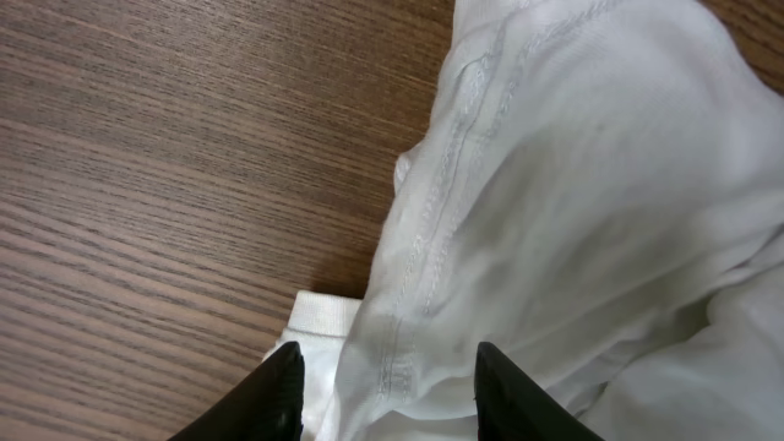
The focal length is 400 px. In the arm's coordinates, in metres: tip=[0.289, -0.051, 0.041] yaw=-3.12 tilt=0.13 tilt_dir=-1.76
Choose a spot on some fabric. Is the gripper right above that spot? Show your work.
Fabric: at (581, 246)
Spot straight below the gripper: (386, 281)
Gap right in the image ≈ 0.067 m
Gap up in the image ≈ 0.011 m
Image right, in the arm's axes = (cos(yaw), sin(yaw)) = (cos(-3.12), sin(-3.12)) = (-1.000, -0.022)
Image up, in the arm's axes = (-sin(yaw), cos(yaw)) = (0.022, -1.000)
Move = gap right * image right + gap up * image up = 0.067 * (-1.000, -0.022) + 0.011 * (0.022, -1.000) = (-0.067, -0.012) m
Goal = tip + move = (0.289, -0.051) + (-0.067, -0.012) = (0.222, -0.063) m
Length of the move = sqrt((-0.067)^2 + (-0.012)^2) = 0.068 m
Lined up (within 0.02 m)? 0.068 >= 0.02, so no
